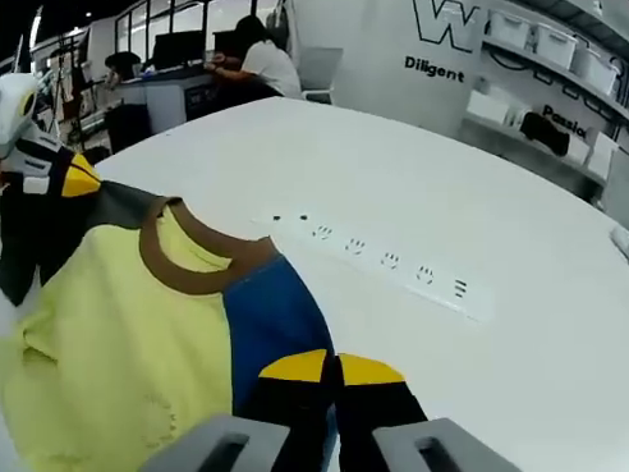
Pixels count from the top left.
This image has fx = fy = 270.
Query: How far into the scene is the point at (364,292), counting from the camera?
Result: 0.248 m.
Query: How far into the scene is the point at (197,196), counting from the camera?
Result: 0.355 m.
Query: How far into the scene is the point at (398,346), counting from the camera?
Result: 0.204 m.
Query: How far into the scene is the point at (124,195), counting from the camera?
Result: 0.225 m.
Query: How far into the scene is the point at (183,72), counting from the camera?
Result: 1.795 m.
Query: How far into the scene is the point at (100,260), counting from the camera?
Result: 0.176 m.
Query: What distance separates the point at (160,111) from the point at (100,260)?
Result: 2.159 m.
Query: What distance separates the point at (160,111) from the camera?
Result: 1.752 m.
